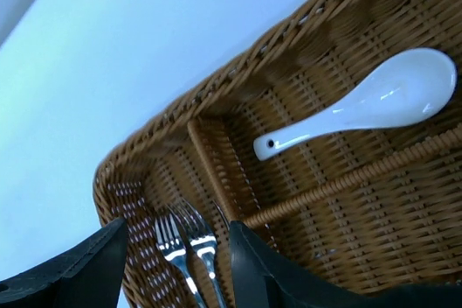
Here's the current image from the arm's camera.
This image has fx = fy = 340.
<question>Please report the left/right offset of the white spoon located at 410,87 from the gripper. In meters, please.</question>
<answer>It comes to 0.135 m to the right.</answer>
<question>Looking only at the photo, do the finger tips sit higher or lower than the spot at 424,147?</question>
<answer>The finger tips are lower in the photo.</answer>
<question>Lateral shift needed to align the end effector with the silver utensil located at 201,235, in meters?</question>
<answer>About 0.015 m to the right.</answer>
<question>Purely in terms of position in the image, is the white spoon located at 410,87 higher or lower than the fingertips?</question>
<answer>The white spoon located at 410,87 is higher in the image.</answer>
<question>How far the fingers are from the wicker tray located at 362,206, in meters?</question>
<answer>0.159 m.</answer>
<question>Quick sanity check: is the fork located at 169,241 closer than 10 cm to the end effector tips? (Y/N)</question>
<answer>N</answer>
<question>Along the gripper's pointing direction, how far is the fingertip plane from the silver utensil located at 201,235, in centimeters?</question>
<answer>The silver utensil located at 201,235: 8.3 cm.</answer>
